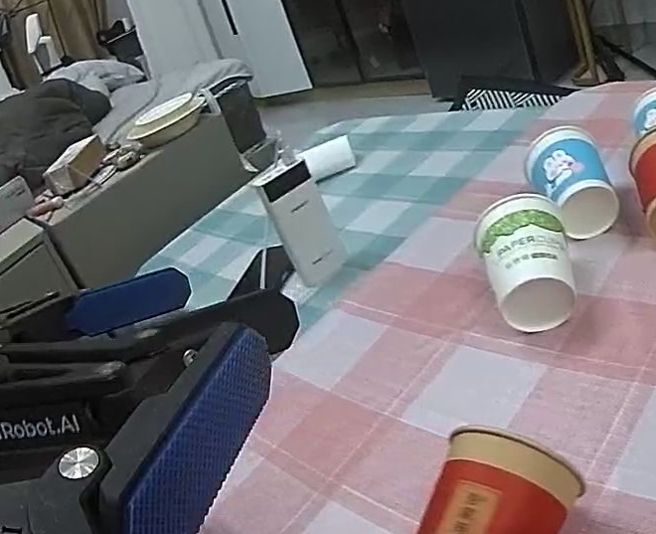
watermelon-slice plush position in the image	watermelon-slice plush not found
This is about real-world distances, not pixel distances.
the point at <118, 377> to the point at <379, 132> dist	1067 mm
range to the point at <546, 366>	366 mm
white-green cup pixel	<528, 262>
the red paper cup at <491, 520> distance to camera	234 mm
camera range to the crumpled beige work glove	no crumpled beige work glove in view
